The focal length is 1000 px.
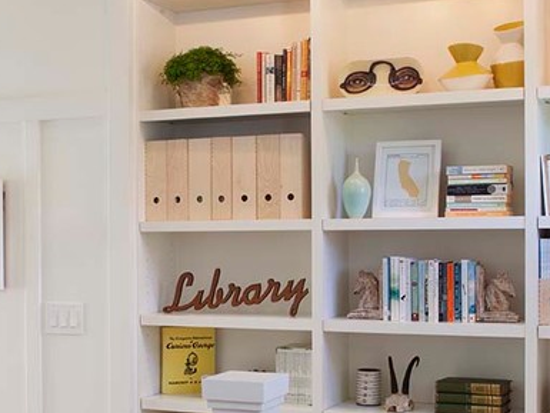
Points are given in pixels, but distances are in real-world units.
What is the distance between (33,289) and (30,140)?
55cm

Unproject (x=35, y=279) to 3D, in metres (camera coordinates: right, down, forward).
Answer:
(-0.89, 0.27, 3.68)

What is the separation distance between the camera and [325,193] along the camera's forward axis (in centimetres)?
322

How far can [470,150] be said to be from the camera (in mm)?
3340

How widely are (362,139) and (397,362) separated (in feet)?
2.53

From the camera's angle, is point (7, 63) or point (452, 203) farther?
point (7, 63)

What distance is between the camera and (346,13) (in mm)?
3487

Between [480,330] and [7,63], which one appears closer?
[480,330]

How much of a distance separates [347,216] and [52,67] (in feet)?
4.12

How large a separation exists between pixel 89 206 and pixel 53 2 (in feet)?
2.49

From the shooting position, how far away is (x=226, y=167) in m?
3.38

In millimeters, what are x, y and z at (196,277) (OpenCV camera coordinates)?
(-288, 262, 3653)

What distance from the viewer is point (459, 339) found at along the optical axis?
329 centimetres

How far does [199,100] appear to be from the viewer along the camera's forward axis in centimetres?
345

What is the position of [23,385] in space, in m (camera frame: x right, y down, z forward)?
(-0.94, 0.67, 3.69)

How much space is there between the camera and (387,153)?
329 centimetres

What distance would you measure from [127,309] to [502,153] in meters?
1.35

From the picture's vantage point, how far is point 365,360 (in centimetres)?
343

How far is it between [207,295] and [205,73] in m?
0.77

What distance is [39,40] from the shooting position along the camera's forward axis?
374cm
